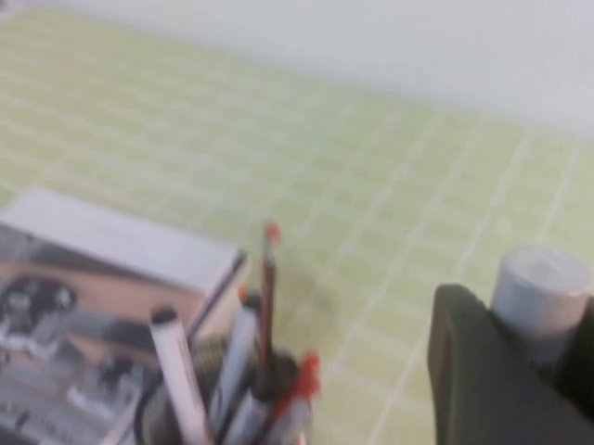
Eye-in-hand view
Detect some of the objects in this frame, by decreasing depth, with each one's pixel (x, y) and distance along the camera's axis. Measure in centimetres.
white marker pen: [245, 328], 31.7 cm
white marker pen: [252, 414], 29.3 cm
white marker pen: [287, 429], 29.2 cm
white marker pen: [168, 333], 28.8 cm

